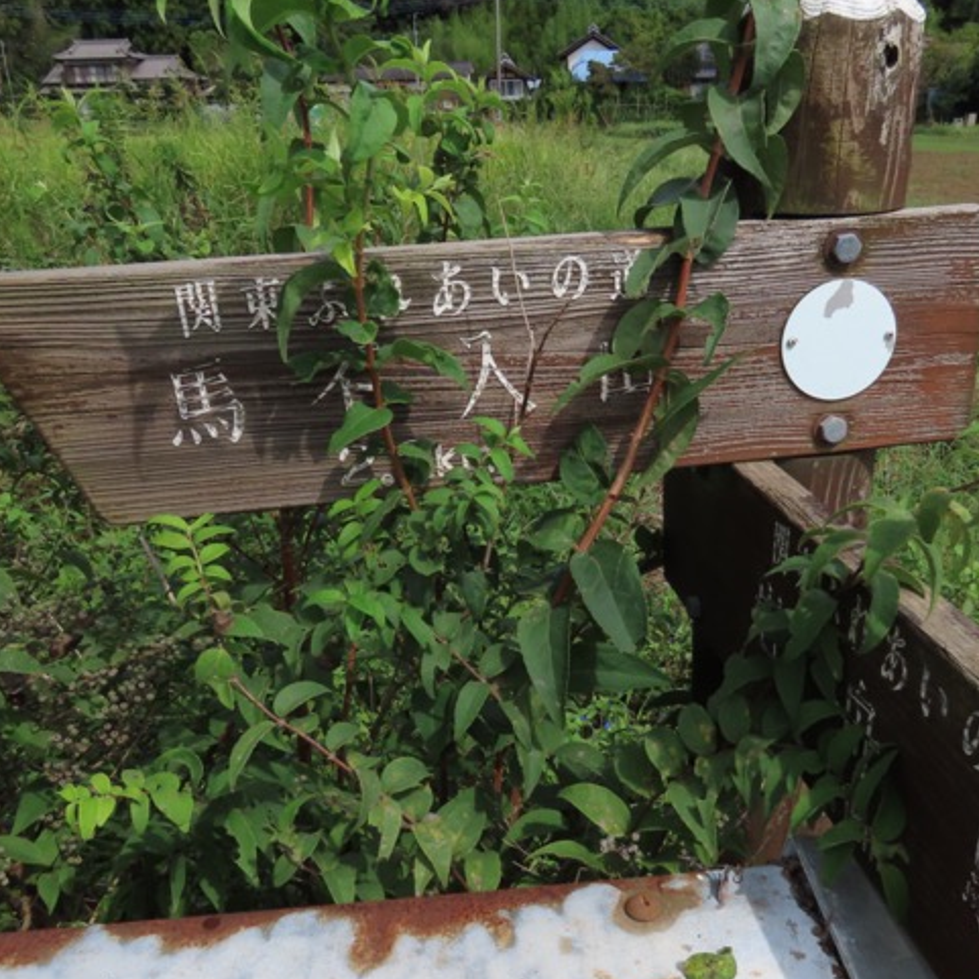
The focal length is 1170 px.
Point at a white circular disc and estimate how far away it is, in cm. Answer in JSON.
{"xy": [837, 340], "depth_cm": 81.0}
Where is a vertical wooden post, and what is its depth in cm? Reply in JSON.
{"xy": [849, 147], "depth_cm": 76.4}
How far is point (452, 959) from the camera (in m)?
0.682
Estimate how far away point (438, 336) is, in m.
0.760
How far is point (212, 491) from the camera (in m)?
0.769
